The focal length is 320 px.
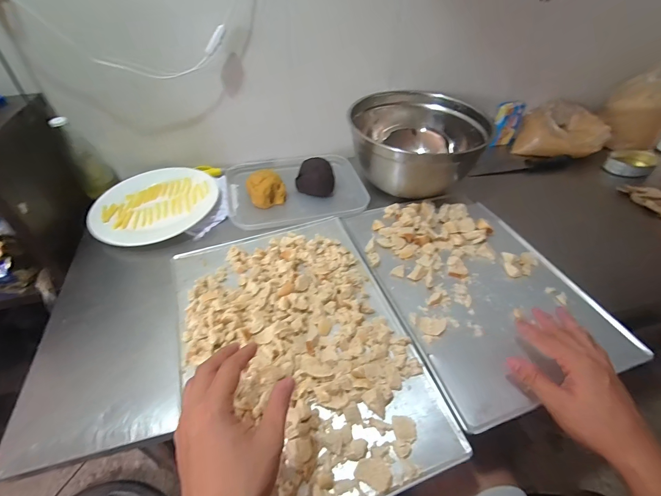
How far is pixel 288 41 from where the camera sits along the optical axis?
2.205ft

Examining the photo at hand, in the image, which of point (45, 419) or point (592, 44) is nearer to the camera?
point (45, 419)

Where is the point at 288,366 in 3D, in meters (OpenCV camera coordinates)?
(-0.056, 0.161, 0.436)

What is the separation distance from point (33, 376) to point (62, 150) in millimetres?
451

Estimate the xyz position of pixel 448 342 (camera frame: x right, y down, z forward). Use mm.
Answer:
(178, 142, 484)

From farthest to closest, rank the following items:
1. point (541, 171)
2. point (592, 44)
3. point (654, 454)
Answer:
1. point (592, 44)
2. point (541, 171)
3. point (654, 454)

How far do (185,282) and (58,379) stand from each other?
8.55 inches

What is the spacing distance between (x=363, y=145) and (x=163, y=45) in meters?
0.44

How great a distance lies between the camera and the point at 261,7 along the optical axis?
632 millimetres

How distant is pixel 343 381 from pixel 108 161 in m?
0.72

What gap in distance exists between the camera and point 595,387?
1.146 ft

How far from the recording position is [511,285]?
0.57m

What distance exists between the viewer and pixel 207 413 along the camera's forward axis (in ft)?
0.87

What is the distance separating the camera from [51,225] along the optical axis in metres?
0.59

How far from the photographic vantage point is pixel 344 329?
48.8cm

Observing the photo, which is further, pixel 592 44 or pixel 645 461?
pixel 592 44

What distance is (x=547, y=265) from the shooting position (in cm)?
60.3

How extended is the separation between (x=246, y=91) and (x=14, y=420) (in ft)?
2.24

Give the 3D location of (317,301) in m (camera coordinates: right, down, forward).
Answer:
(-0.021, 0.086, 0.517)

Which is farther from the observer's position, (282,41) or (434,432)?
(282,41)

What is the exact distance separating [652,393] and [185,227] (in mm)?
1840

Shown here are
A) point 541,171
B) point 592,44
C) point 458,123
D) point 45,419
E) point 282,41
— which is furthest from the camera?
point 592,44

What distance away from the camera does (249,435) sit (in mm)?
271
